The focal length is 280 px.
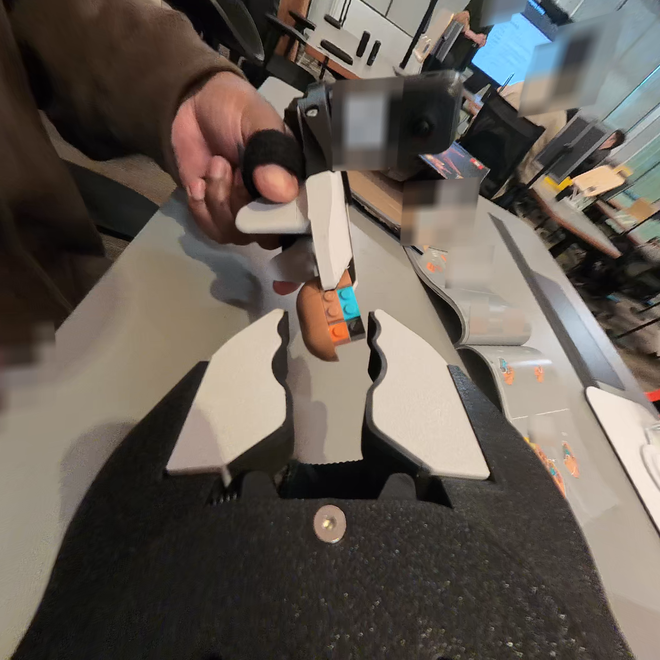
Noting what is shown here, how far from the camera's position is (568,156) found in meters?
1.639

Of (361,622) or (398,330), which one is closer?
(361,622)

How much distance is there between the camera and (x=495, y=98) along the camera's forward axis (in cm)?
174.0

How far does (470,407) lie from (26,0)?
35.5 centimetres

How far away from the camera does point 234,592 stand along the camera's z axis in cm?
4.2

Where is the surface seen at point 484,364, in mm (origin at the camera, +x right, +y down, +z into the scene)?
(181, 40, 323)

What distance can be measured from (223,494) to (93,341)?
0.160 m

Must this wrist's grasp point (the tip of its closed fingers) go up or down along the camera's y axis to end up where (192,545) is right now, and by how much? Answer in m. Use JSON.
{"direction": "down", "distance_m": 0.044}

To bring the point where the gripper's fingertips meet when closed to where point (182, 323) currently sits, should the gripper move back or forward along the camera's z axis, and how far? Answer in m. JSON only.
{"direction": "forward", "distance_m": 0.052}

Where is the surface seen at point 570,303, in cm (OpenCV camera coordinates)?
(49.3, -5.4, 56.8)

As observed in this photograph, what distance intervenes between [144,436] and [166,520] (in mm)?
23

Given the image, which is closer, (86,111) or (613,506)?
(86,111)

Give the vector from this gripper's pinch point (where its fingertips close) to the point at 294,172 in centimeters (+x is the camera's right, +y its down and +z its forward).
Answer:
(-1.8, -7.3, -0.2)

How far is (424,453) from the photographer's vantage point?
0.066 meters

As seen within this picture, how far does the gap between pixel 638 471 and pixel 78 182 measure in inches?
29.30

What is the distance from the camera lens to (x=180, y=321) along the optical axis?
0.197 meters

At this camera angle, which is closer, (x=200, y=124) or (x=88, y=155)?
(x=200, y=124)

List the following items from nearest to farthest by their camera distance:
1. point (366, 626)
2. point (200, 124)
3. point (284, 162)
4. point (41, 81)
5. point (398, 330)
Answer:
point (366, 626) → point (398, 330) → point (284, 162) → point (200, 124) → point (41, 81)

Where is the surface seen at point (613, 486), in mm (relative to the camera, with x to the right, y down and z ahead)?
(305, 169, 298)

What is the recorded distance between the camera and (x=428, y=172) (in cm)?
49.7

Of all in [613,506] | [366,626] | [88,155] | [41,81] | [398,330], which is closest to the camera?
[366,626]

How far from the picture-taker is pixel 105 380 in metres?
0.158

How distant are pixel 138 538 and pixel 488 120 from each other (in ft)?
8.197

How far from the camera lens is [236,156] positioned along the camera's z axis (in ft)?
0.585

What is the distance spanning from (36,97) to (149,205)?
0.495ft

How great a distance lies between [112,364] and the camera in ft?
0.538

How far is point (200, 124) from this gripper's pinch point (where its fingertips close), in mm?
158
